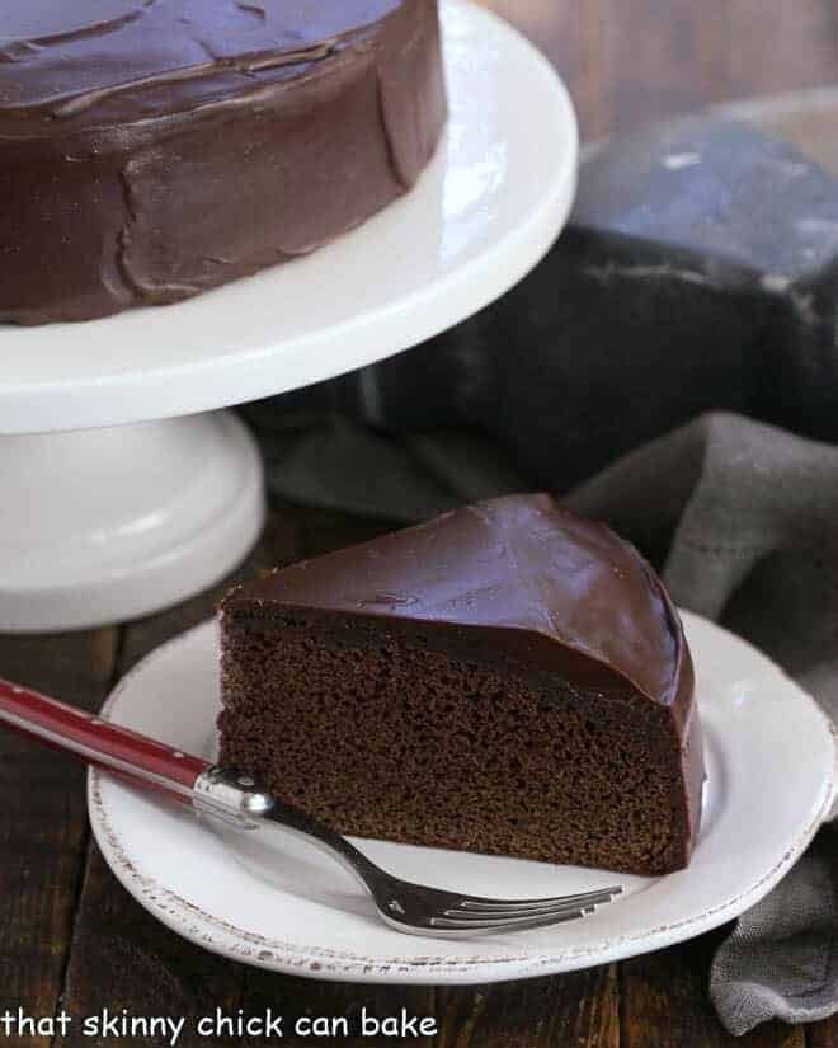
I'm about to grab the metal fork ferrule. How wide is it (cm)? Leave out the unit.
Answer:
1.2
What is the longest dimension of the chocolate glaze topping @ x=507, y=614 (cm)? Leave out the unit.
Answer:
10.4
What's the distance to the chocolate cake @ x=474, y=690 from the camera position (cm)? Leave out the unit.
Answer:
62.0
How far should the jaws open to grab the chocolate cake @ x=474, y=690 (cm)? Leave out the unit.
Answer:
7.9
